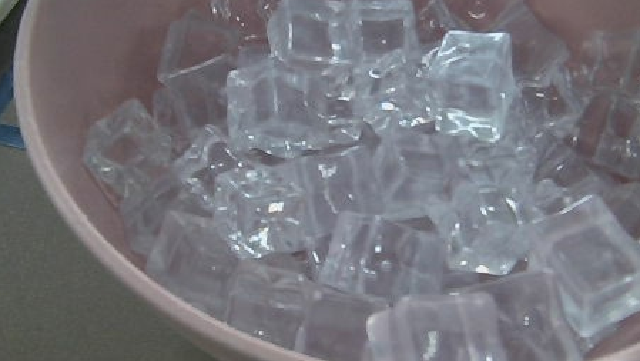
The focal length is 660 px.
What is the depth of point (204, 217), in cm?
18.5
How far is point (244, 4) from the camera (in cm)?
23.6
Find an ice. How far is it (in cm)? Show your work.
Pixel: (445, 337)
Edges: (369, 342), (500, 334)
Size in pixels = sqrt((500 - 369)**2 + (342 - 334)**2) = 131 px
True size ~ 2.9 cm
Depth = focal length * true size / size in pixels = 660 * 2.9 / 131 = 14.6 cm
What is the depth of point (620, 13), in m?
0.223
